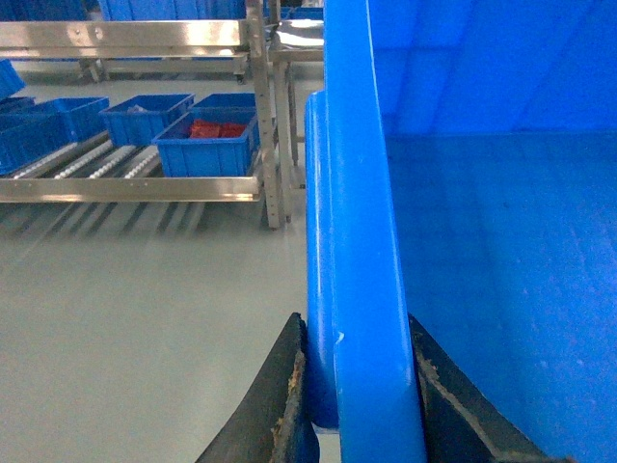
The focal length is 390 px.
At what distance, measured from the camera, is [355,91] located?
0.110 metres

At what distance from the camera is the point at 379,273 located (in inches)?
3.26

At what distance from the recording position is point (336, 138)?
0.101m

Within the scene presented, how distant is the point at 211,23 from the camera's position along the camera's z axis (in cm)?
112.8

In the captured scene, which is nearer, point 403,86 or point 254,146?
point 403,86

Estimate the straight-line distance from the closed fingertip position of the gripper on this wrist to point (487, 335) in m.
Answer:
0.166

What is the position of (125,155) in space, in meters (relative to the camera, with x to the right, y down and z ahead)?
(-0.884, -0.390, 1.787)

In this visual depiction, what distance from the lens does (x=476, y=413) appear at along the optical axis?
0.066 m

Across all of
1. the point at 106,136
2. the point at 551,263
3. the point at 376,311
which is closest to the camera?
the point at 376,311

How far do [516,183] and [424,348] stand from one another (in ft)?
0.795

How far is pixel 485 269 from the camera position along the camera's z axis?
0.834 ft

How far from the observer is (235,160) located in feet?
4.688

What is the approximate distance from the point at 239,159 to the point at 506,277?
128.6 cm

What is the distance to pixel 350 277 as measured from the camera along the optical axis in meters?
0.083

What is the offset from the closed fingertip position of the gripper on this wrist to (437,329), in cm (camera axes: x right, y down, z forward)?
(6.3, 3.1, 13.5)

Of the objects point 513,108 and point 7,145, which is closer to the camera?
point 513,108

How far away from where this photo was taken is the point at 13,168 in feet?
5.173

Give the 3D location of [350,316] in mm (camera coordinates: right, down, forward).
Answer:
(6, 15, 78)

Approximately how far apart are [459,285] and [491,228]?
0.051 m

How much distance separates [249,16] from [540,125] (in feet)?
3.868

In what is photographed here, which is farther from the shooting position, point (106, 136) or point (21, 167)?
point (106, 136)

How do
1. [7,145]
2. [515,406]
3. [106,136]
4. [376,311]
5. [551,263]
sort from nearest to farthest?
[376,311]
[515,406]
[551,263]
[7,145]
[106,136]

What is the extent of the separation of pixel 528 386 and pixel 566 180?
5.97 inches

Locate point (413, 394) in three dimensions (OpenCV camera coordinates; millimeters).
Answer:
(18, 29, 74)

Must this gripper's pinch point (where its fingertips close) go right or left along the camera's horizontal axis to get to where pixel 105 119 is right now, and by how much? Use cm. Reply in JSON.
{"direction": "left", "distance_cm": 100.2}

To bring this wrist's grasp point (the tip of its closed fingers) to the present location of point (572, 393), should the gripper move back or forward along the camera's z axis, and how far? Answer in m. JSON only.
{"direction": "forward", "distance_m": 0.118}
